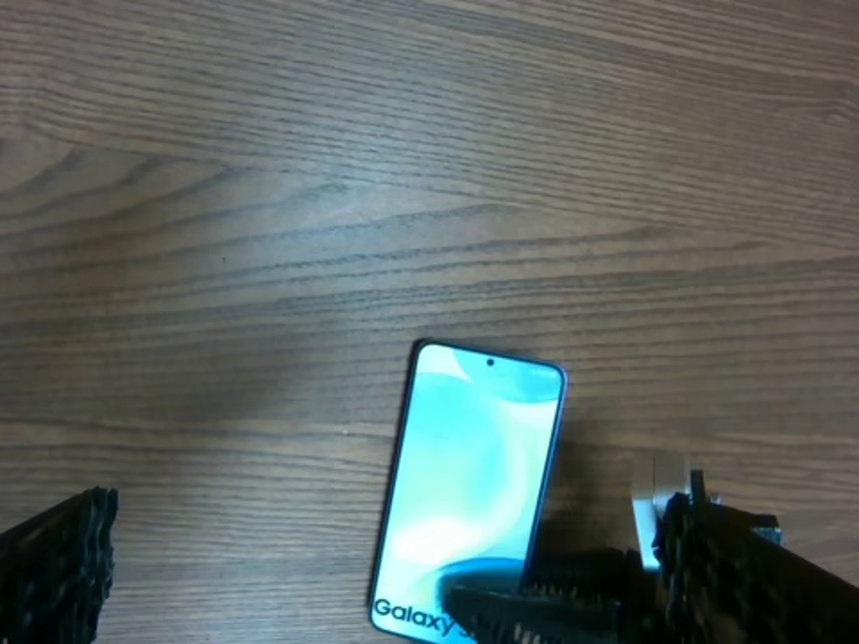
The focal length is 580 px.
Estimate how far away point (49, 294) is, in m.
0.254
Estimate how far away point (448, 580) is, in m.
0.310
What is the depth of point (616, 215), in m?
0.321
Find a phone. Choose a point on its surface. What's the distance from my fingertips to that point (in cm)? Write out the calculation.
Where the fingertips would meet: at (387, 529), depth ≈ 9.5 cm
Phone: at (482, 414), depth ≈ 30.4 cm
Forward = object depth − fingertip depth = 30.4 − 9.5 = 20.9 cm
Right of the fingertips ≈ 4.7 cm
Down from the fingertips ≈ 1.4 cm
Distance = √(forward² + right² + down²) = √(20.9² + 4.7² + 1.4²) = 21.5 cm
